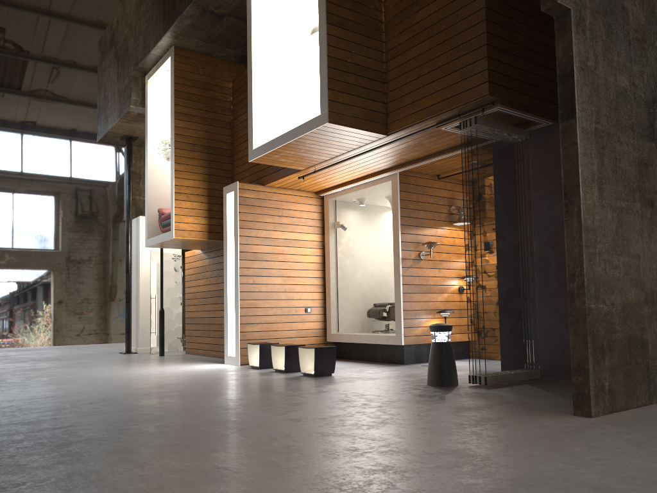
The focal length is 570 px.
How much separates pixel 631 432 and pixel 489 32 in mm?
4238

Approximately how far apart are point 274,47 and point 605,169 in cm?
555

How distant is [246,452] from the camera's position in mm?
3459

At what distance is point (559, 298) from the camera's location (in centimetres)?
675

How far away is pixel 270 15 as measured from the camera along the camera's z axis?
27.9 feet

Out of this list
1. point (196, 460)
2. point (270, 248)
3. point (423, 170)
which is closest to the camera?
point (196, 460)

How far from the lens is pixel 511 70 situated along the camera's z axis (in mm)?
6164

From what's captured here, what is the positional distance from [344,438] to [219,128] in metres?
8.24

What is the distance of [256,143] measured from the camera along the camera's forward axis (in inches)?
324

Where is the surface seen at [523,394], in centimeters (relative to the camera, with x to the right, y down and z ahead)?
(192, 117, 558)

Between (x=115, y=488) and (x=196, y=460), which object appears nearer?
(x=115, y=488)

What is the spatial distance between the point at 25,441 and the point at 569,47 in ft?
16.4

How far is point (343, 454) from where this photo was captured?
336 cm

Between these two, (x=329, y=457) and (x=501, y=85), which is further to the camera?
(x=501, y=85)

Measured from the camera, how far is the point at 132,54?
11.5 metres

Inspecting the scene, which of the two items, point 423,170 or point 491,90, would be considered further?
point 423,170

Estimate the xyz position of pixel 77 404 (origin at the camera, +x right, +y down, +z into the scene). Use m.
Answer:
(-2.44, 1.26, 5.54)

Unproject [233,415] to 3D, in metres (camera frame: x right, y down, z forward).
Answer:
(-0.79, 1.17, 4.76)

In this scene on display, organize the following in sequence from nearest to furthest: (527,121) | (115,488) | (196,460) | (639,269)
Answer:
1. (115,488)
2. (196,460)
3. (639,269)
4. (527,121)

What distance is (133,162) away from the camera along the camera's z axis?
14.1 meters

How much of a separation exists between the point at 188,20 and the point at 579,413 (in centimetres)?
851

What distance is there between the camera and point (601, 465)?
9.90 ft

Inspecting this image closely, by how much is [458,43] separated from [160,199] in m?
7.19
